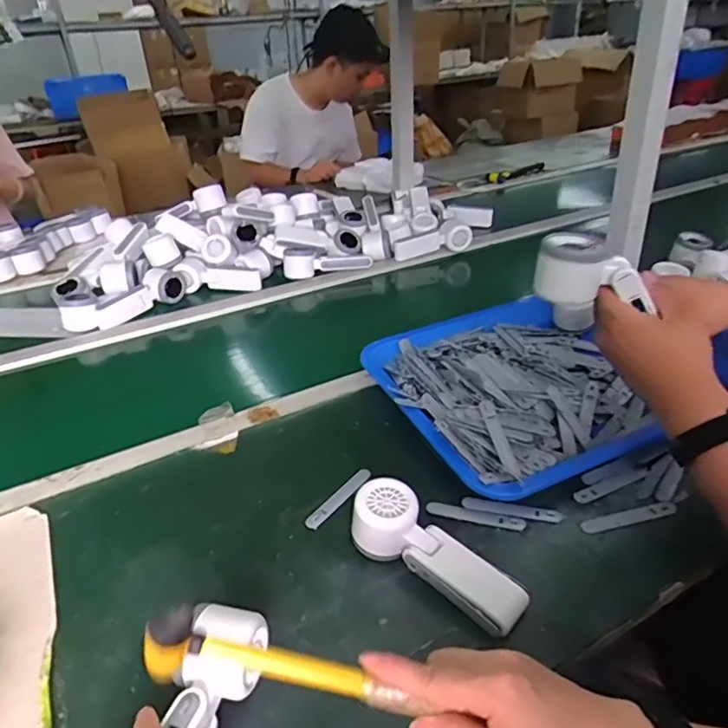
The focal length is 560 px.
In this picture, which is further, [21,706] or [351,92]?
[351,92]

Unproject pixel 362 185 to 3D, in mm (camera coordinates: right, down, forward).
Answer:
(-4, -523, 1657)

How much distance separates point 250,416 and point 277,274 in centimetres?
49.1

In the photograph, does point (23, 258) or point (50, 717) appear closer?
point (50, 717)

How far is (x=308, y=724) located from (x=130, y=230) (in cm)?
93.7

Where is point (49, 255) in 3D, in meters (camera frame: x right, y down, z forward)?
(-0.698, -0.242, 1.255)

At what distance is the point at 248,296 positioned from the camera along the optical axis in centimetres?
103.6

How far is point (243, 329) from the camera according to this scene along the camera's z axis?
118.8 centimetres

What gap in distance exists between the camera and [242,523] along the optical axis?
56.6 cm

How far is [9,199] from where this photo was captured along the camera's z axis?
148.3 cm

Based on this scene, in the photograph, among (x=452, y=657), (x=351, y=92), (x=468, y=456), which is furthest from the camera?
(x=351, y=92)

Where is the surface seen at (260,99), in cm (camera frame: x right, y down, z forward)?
(-34.9, -89.3, 190.3)

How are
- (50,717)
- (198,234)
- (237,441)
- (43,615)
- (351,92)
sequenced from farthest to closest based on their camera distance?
(351,92)
(198,234)
(237,441)
(43,615)
(50,717)

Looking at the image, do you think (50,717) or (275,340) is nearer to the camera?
(50,717)

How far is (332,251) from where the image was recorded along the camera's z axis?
3.688 ft

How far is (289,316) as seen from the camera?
113.7cm

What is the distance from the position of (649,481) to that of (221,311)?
2.425 ft

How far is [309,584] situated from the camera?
508 mm

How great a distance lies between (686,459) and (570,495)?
11.8 centimetres

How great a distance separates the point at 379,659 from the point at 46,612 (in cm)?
32.7

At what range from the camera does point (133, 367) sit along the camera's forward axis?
1.135 meters

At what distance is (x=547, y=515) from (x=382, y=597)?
18.4 cm

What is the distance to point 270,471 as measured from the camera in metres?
0.632
